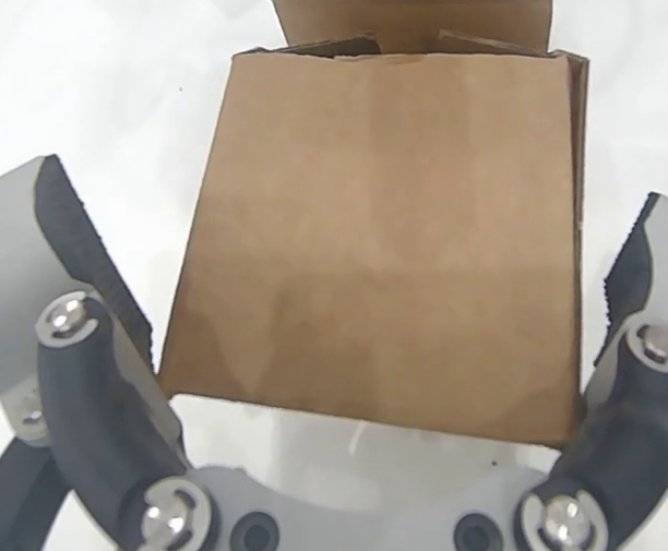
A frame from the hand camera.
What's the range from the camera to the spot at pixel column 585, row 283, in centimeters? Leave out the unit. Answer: 17
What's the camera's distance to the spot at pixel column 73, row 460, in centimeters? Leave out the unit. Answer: 7
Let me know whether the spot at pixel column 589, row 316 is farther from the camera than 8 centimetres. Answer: Yes
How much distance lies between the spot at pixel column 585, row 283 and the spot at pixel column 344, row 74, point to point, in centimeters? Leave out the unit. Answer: 11
